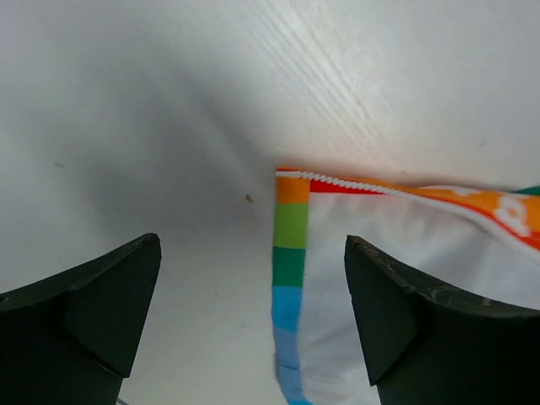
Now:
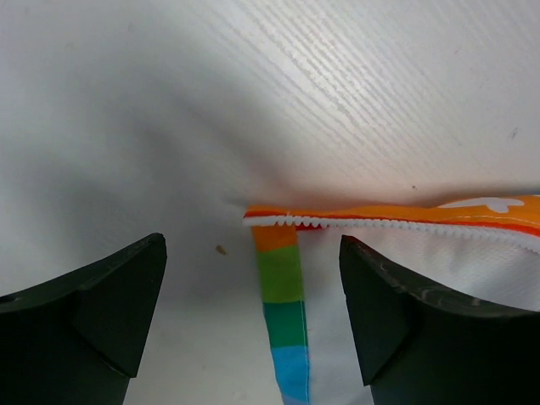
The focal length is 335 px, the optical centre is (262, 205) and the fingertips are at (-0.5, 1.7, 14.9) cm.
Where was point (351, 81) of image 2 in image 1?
[370, 82]
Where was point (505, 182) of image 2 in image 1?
[471, 179]
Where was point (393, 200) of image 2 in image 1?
[387, 179]
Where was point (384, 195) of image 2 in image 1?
[380, 174]
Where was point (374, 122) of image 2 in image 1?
[381, 117]
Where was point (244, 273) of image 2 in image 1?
[263, 220]
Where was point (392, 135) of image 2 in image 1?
[393, 130]
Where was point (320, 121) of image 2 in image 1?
[341, 110]
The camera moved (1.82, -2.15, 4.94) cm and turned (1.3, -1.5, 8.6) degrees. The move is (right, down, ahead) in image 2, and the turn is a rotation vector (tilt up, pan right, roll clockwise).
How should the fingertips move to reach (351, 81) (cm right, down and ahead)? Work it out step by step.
Same point in image 1: (370, 82)
Lens distortion: small
With the camera's turn undone = (370, 82) rotated by (-1.3, 1.5, -8.6) degrees = (360, 74)
Parallax in x = 360 - 351 = 9 px, too small to triangulate
Estimated depth ~ 14.7 cm
Right of the camera = (x - centre x) * depth / focal length = (351 - 262) * 14.7 / 335 = 3.9 cm
Down from the camera = (y - centre y) * depth / focal length = (81 - 205) * 14.7 / 335 = -5.4 cm
Offset = (right, down, depth) - fingertips = (3.9, -5.4, 14.7) - (-0.5, 1.7, 14.9) = (4.4, -7.1, -0.2) cm
Between the fingers? no
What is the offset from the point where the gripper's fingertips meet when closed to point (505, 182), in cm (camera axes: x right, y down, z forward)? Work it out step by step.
Same point in image 1: (471, 179)
Lens distortion: small
With the camera's turn undone = (471, 179) rotated by (-1.3, 1.5, -8.6) degrees = (477, 154)
Parallax in x = 477 - 505 = -28 px
Pixels from centre = 477 - 262 = 215 px
Depth = (focal length * move right - pixels from centre * move ahead) / parallax = (335 * 1.82 - 215 * 4.94) / (-28) = (609.7 - 1062.1) / (-28) = -452.4 / (-28) = 16.2 cm
Right of the camera ~ 12.0 cm
Down from the camera ~ -1.1 cm
Offset = (right, down, depth) - fingertips = (12.0, -1.1, 16.2) - (-0.5, 1.7, 14.9) = (12.5, -2.8, 1.3) cm
Between the fingers? no
